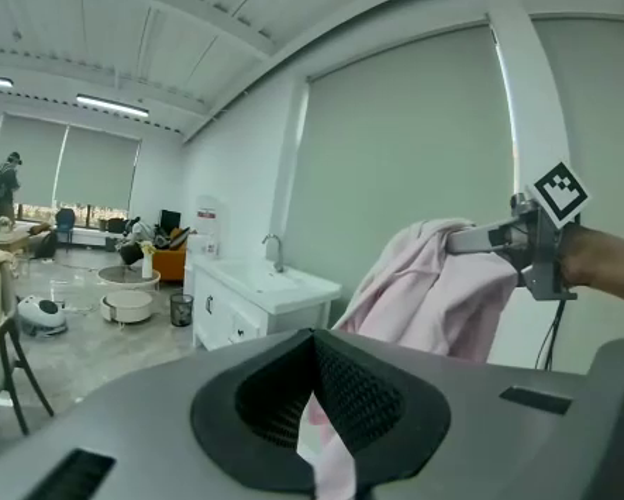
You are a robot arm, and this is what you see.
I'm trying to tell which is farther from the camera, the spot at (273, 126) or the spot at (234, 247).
the spot at (234, 247)

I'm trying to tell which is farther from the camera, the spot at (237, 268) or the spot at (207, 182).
the spot at (207, 182)

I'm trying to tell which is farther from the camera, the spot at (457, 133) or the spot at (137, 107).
the spot at (137, 107)

